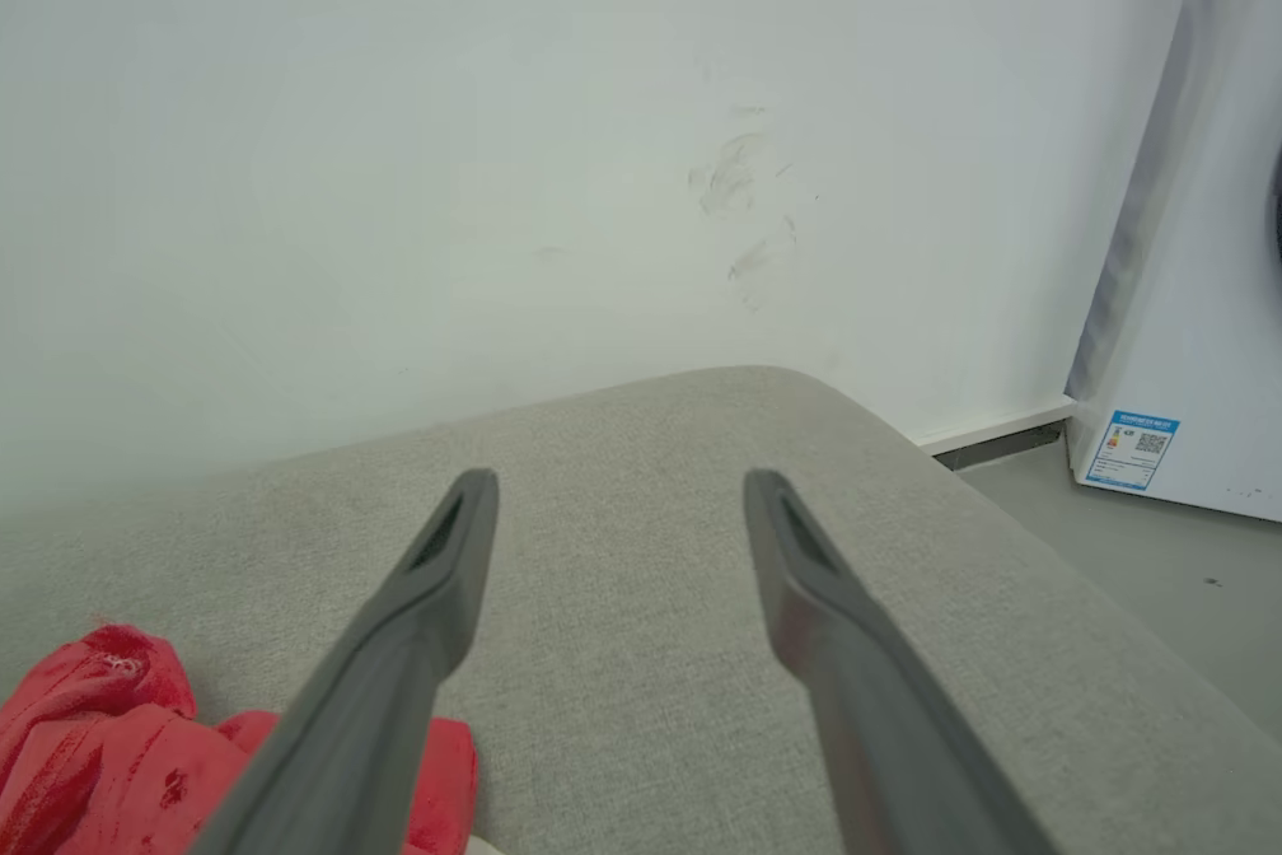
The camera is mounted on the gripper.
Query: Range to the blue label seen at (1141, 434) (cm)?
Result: I'd estimate 73.2 centimetres.
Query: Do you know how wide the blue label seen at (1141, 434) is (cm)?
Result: Best guess: 7.3 centimetres.
